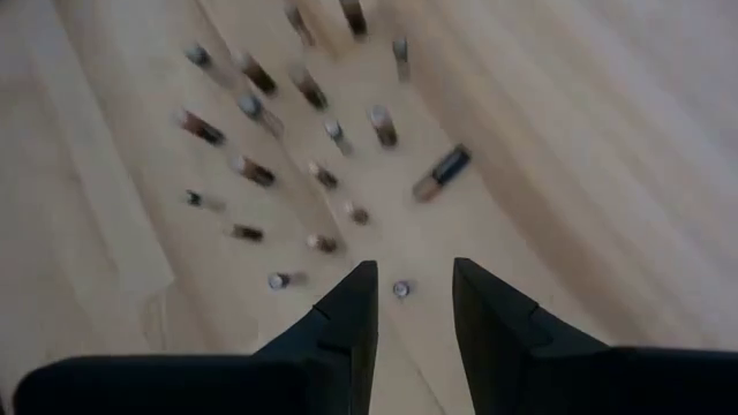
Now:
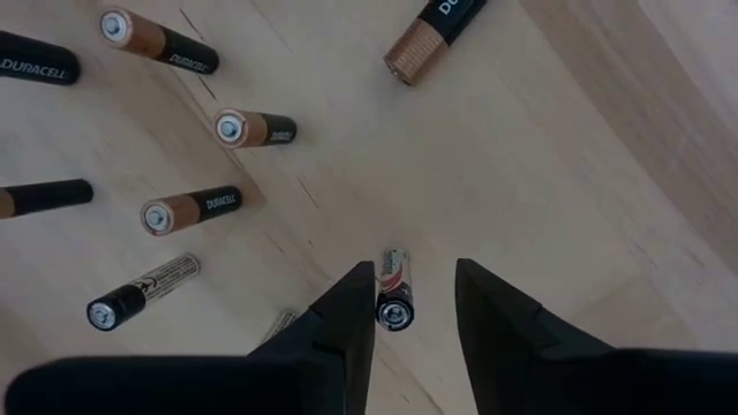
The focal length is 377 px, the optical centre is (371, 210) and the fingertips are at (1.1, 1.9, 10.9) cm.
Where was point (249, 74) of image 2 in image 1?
[350, 189]
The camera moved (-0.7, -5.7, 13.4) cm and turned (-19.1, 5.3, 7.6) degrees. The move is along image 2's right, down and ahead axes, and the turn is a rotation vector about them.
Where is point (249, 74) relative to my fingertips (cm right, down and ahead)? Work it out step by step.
Same point in image 1: (350, 189)
Lens distortion: small
Without the rotation = (350, 189) rotated by (19.1, -5.3, -7.6) degrees = (300, 61)
Disparity in x = 300 − 249 = 51 px
Pixels from centre = 300 − 371 = -71 px
Depth = (focal length × move right − pixels from centre × move ahead) / disparity = (377 × (-0.7) − (-71) × 13.4) / 51 = (-263.9 − (-951.4)) / 51 = 687.5 / 51 = 13.5 cm
Right of the camera = (x − centre x) × depth / focal length = (249 − 371) × 13.5 / 377 = -4.4 cm
Down from the camera = (y − centre y) × depth / focal length = (74 − 210) × 13.5 / 377 = -4.9 cm
From the fingertips = (right, down, depth) − fingertips = (-4.4, -4.9, 13.5) − (1.1, 1.9, 10.9) = (-5.5, -6.8, 2.6) cm
If I closed now, would that point be between the fingertips? no
